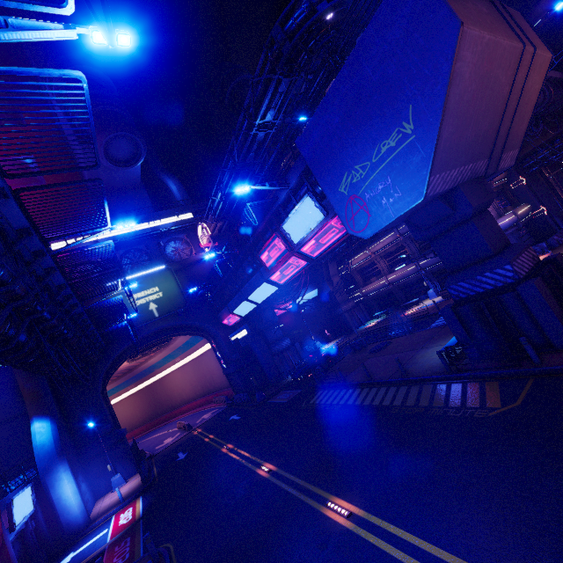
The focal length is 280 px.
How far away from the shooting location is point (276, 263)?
1945cm

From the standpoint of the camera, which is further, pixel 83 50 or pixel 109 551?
pixel 83 50

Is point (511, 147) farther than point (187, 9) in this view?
No

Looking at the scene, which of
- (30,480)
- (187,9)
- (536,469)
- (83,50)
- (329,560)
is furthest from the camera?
(187,9)

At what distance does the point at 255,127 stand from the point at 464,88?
17.9 m

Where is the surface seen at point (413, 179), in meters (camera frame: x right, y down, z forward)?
(4.86, -3.79, 10.41)

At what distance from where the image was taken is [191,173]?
5878 cm

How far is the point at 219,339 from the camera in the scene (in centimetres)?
3522

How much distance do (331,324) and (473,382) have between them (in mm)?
31235

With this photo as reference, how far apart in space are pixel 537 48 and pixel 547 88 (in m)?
11.5

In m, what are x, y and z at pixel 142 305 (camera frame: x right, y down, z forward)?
(-15.43, 2.68, 31.16)

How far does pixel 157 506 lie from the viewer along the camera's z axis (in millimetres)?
16828

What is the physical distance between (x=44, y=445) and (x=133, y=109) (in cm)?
6237

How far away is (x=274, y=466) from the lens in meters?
13.9

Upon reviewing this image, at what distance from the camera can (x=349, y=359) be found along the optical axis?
25.7 meters

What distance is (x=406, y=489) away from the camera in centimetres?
833

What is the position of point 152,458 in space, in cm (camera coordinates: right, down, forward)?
(-1351, 1859, 2952)

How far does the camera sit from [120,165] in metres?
35.3

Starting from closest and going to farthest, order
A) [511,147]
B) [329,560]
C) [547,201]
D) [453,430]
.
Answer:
1. [329,560]
2. [453,430]
3. [511,147]
4. [547,201]

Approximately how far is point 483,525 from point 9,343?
654 inches

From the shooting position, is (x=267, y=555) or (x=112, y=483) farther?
(x=112, y=483)

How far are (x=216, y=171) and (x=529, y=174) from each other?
147 feet

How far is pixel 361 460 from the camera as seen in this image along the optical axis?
10773mm
